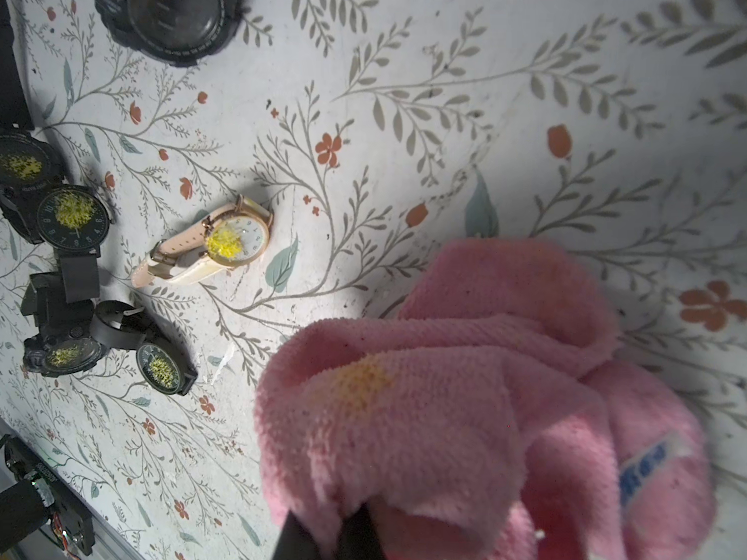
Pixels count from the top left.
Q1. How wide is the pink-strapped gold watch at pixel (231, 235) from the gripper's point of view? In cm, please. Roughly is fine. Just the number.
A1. 3

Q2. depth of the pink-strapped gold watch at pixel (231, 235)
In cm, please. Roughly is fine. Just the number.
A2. 16

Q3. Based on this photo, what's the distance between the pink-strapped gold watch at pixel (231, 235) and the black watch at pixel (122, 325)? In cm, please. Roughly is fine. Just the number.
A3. 13

